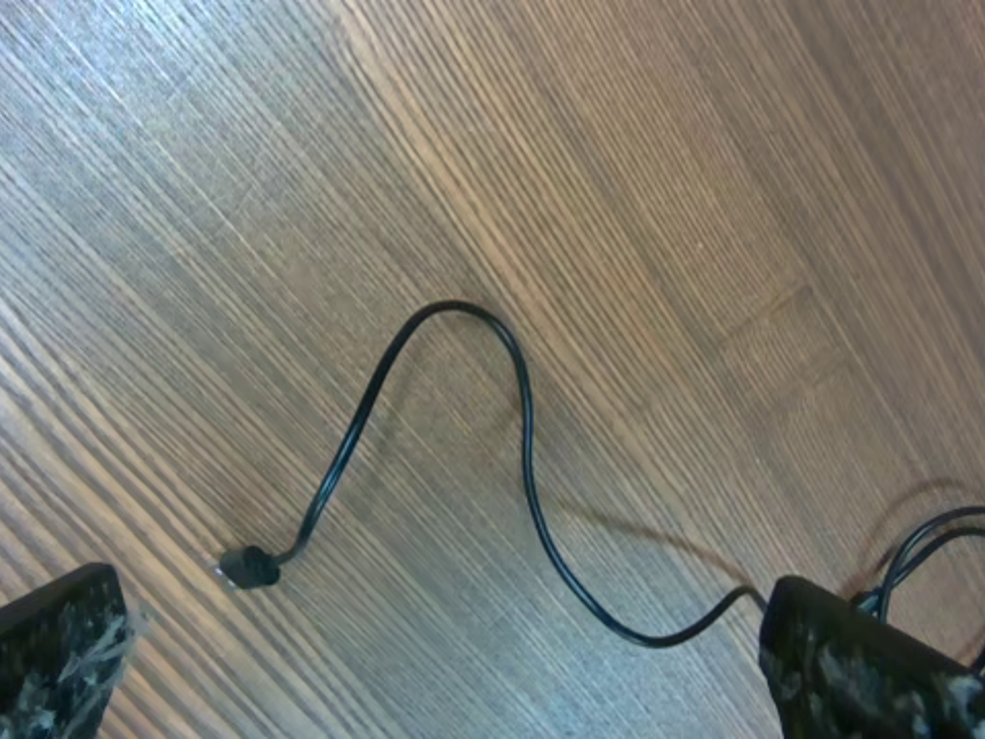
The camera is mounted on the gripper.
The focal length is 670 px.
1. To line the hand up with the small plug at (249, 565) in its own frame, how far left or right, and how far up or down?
left: 0.068 m, down: 0.085 m
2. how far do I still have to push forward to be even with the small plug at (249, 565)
0.101 m
